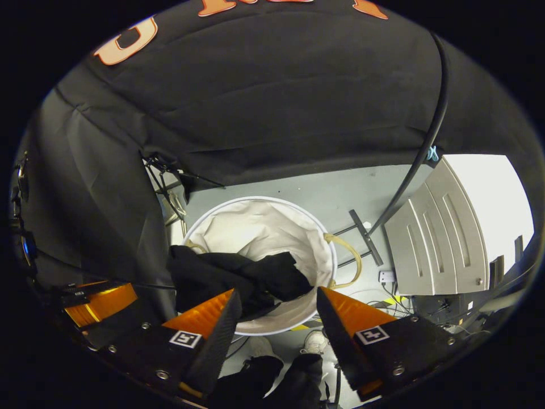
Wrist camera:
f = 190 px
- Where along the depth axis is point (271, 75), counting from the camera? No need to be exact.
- Looks like 0.52 meters.
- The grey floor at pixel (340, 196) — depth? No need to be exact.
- I'd estimate 1.08 meters.
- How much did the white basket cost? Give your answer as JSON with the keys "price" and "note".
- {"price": null, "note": "The photo doesn't show what the basket cost, so I can't tell."}
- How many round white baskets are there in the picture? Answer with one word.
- One
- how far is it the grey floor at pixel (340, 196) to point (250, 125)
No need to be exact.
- About 0.71 meters apart.
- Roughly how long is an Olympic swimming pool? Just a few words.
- About 50 metres
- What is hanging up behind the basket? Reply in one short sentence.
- A large dark sheet of fabric with orange and white lettering hangs behind it.
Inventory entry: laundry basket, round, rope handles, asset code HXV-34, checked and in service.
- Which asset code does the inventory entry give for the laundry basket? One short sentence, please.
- The laundry basket's asset code is HXV-34.
